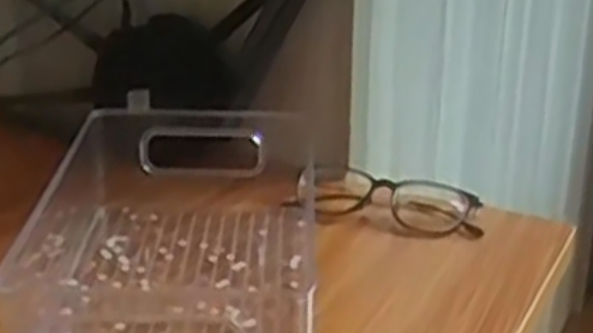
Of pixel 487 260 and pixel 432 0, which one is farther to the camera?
pixel 432 0

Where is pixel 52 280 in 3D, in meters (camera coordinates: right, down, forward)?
(-0.147, 0.069, 0.616)

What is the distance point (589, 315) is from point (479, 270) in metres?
1.223

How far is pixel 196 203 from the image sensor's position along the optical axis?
0.729 metres

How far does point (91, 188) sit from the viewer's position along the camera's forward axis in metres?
0.712

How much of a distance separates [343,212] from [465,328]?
17.9 cm

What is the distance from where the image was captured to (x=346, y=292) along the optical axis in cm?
60.8

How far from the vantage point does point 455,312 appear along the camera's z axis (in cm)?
58.8

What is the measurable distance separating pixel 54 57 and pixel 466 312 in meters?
0.429

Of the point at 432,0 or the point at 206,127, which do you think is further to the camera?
the point at 432,0

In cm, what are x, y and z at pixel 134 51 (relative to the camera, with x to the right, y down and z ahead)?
(-12.7, -9.1, 80.8)

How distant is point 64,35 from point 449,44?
395 mm

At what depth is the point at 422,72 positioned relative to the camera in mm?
1037

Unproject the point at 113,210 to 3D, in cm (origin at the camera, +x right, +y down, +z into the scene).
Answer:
(-12.8, 3.1, 71.3)

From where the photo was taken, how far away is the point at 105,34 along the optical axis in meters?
0.817

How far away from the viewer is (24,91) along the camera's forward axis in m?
0.865

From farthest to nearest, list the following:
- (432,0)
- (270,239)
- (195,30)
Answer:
(432,0), (195,30), (270,239)

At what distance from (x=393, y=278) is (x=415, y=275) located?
1.5 cm

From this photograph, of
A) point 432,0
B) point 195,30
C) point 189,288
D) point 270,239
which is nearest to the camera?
point 189,288

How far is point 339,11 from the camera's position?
77.1 cm

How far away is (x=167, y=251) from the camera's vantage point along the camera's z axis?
654 mm

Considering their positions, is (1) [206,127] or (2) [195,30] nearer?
(1) [206,127]

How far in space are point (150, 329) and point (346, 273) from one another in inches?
5.21
